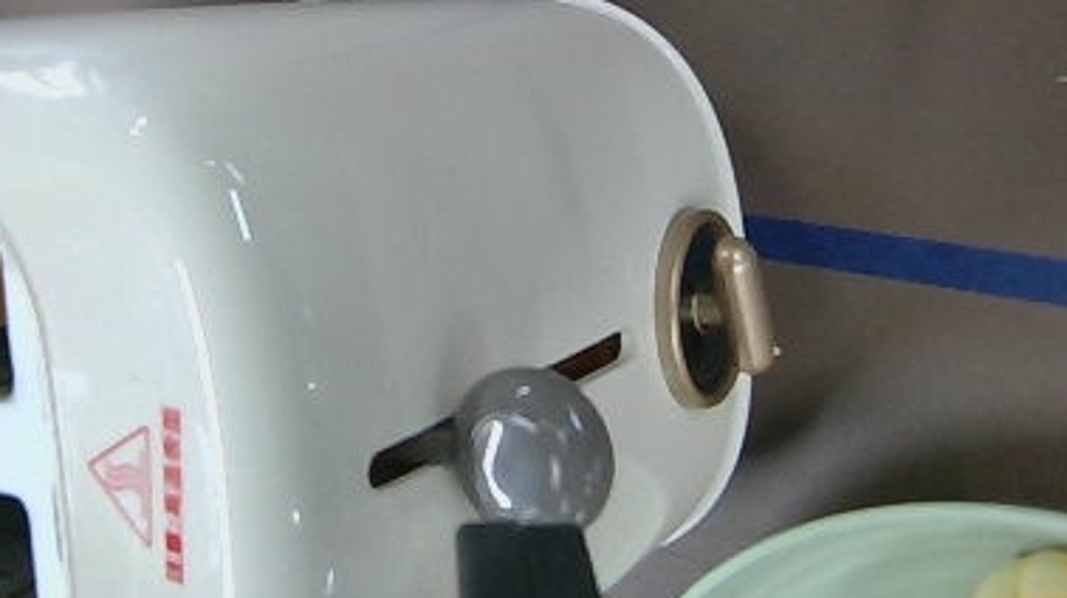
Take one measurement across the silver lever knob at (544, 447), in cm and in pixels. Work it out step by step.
True span ≈ 2.2 cm
Opposite edges: (453, 447), (611, 447)
Span in the image = 611 − 453 = 158 px
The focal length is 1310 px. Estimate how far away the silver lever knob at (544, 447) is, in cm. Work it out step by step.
Distance from the camera = focal length × true span / span in the image = 1310 × 2.2 / 158 = 18.2 cm
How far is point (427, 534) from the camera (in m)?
0.182
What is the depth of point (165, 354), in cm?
17.3
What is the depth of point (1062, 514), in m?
0.253
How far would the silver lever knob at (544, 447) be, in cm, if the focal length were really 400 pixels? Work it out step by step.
Distance from the camera = focal length × true span / span in the image = 400 × 2.2 / 158 = 5.6 cm
